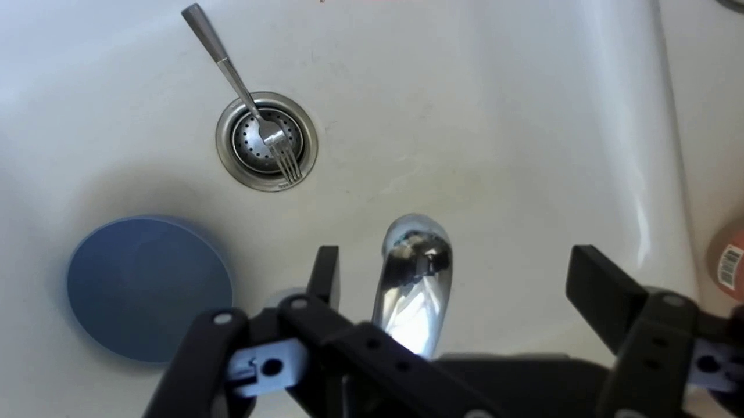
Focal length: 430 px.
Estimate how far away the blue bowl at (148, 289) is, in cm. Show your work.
Physical size ≈ 16.2 cm
Edges: (89, 334), (198, 235)
Size in the image = √((198 − 89)² + (334 − 235)²) = 147 px
Depth = focal length × physical size ÷ size in the image = 430 × 16.2 ÷ 147 = 47.4 cm
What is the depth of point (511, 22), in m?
0.431
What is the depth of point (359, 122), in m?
0.484
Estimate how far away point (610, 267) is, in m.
0.135
